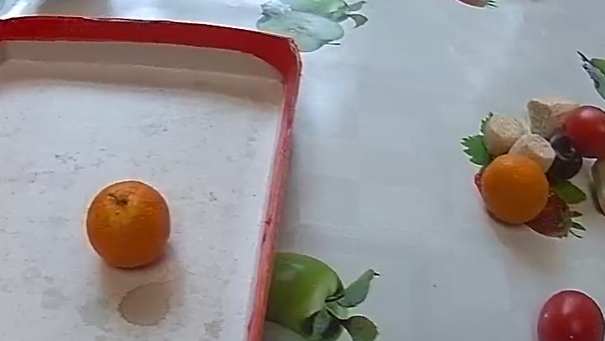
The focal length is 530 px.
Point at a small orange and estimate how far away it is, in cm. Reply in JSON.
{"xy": [126, 222], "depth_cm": 19.8}
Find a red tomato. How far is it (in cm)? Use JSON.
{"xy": [572, 326], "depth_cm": 19.2}
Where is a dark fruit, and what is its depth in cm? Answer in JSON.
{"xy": [567, 164], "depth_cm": 26.7}
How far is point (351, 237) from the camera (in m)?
0.242
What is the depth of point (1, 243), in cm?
21.6
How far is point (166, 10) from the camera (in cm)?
35.9
